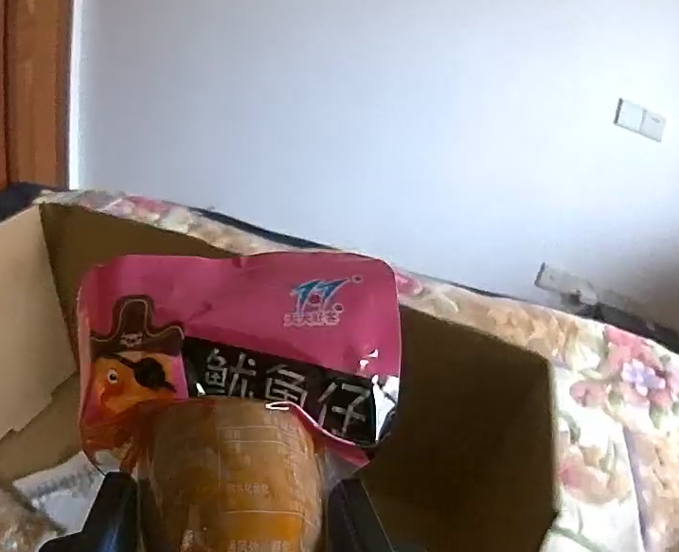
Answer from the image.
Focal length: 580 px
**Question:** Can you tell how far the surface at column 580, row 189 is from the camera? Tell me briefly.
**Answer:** Maybe 1.75m.

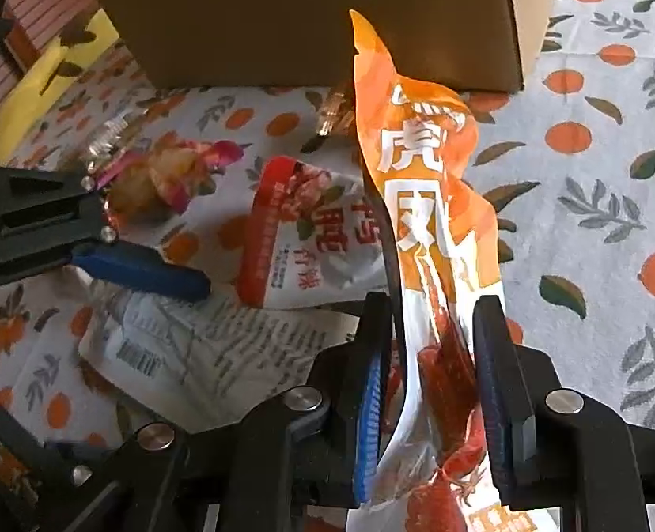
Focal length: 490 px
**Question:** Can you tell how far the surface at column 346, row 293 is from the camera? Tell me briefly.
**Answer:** Maybe 0.18m.

